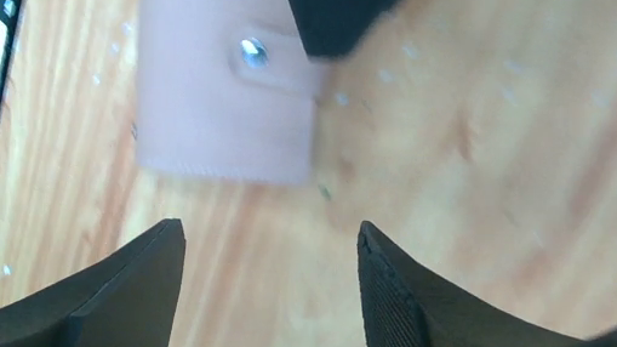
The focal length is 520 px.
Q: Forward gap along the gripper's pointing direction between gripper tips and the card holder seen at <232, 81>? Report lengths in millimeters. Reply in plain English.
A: Along where the gripper points, the separation between its tips and the card holder seen at <232, 81> is 76 mm.
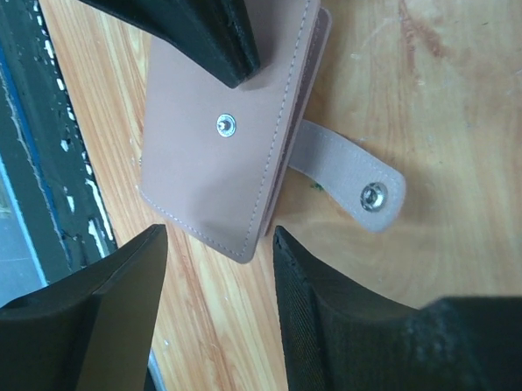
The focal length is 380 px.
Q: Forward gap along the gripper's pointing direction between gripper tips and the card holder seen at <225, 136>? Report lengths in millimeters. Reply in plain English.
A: Along where the gripper points, the separation between its tips and the card holder seen at <225, 136> is 28 mm.
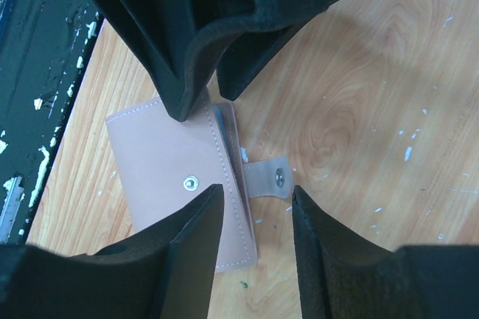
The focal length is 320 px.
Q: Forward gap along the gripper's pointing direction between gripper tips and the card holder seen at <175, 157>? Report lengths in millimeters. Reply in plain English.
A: Along where the gripper points, the separation between its tips and the card holder seen at <175, 157> is 32 mm.
